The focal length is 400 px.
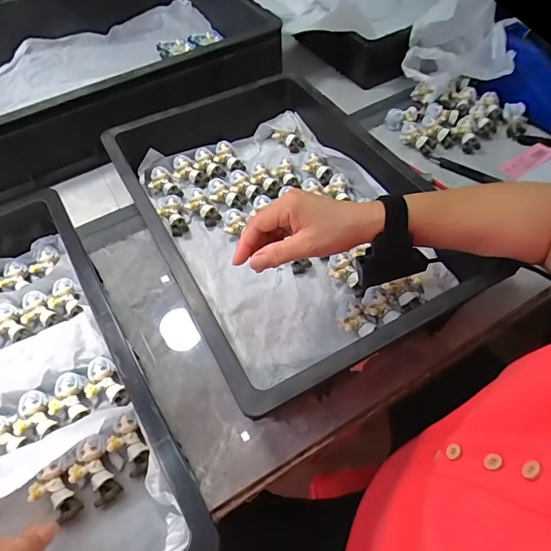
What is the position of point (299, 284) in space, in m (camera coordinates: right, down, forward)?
(0.029, 0.011, 0.494)

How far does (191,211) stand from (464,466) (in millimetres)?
442

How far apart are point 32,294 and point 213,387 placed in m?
0.245

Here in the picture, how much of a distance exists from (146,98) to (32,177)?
0.696ft

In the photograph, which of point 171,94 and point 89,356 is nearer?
point 89,356

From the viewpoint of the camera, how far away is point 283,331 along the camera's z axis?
0.456m

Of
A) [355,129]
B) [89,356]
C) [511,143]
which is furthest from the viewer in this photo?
[511,143]

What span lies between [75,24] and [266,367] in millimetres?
761

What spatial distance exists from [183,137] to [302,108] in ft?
0.602

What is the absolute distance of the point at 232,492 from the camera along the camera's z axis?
14.70 inches

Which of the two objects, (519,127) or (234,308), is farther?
(519,127)

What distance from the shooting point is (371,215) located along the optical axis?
36.5 cm

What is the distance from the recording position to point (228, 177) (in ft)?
1.963

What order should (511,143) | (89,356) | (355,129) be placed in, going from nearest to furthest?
1. (89,356)
2. (355,129)
3. (511,143)

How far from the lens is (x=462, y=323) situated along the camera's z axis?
450 millimetres

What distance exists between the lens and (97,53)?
0.788 metres

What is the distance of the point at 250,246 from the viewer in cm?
38.2

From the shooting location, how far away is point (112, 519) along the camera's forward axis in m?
0.346

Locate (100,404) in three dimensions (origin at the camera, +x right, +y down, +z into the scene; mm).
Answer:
(-184, 136, 418)

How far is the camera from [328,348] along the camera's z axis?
0.442 meters

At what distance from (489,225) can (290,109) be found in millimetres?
368

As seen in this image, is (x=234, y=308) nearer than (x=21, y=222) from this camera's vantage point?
Yes

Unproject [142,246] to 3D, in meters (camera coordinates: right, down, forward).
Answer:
(-0.185, -0.041, 0.552)
